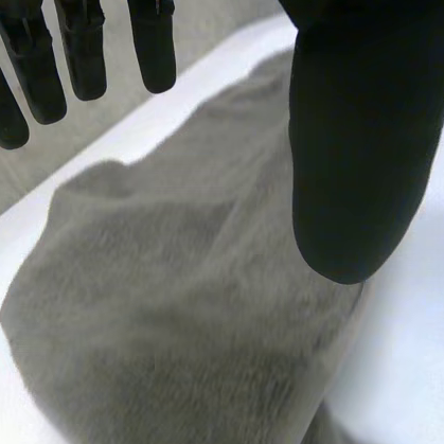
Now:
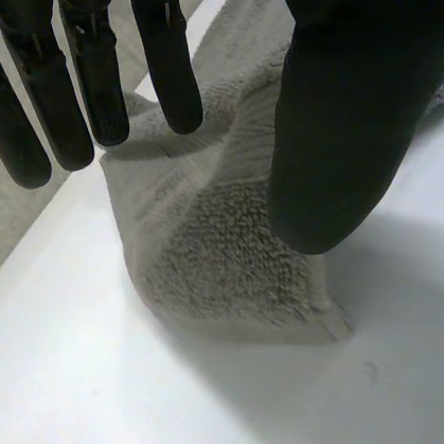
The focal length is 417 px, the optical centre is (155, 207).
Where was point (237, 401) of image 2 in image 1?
out of view
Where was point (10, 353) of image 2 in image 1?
out of view
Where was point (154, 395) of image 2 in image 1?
out of view
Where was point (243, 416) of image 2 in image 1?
out of view
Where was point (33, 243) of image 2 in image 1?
out of view
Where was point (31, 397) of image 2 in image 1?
out of view
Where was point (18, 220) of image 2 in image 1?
out of view
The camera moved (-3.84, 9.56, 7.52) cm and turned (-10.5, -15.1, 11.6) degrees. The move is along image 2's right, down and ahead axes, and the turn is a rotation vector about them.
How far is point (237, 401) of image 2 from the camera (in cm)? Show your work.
In image 1: out of view, so can't triangulate
Depth by eye ~ 15.6 cm
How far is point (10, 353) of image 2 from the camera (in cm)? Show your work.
In image 1: out of view, so can't triangulate
Depth by eye ~ 37.4 cm
